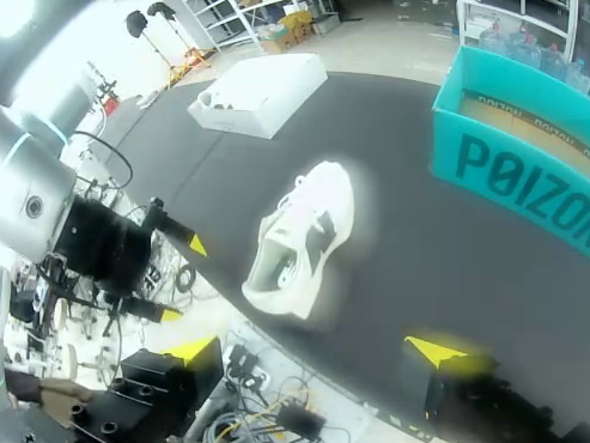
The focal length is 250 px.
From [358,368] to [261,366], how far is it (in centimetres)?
83.9

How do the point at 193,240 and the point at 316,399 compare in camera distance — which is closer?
the point at 193,240

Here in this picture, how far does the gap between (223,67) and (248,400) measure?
420.0cm

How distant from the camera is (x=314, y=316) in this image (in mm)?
390

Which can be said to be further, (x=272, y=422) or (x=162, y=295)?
(x=162, y=295)

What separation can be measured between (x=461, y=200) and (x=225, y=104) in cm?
66.5

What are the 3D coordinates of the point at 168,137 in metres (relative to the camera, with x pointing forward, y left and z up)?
(0.971, 0.558, 0.381)

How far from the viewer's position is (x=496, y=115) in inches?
15.98

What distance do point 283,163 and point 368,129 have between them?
209 mm

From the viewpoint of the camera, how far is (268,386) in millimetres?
942

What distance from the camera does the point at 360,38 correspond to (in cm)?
238.6

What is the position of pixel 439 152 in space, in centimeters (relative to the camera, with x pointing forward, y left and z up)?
(36.0, -23.6, 12.1)

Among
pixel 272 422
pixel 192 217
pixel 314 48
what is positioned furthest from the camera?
pixel 314 48

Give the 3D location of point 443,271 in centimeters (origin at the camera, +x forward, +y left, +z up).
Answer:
(33.8, -23.0, -7.3)

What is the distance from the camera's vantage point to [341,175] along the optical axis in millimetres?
413

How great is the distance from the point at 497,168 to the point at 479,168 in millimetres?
34

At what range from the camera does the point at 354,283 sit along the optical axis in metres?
0.39

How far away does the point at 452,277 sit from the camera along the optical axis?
328 millimetres

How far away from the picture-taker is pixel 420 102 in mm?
517

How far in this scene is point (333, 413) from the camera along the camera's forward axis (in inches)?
31.66

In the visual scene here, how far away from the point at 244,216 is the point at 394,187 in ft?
1.04

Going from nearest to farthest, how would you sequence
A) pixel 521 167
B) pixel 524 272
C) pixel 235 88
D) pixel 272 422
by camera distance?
pixel 521 167 → pixel 524 272 → pixel 235 88 → pixel 272 422

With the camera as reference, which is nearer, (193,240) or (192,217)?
(193,240)
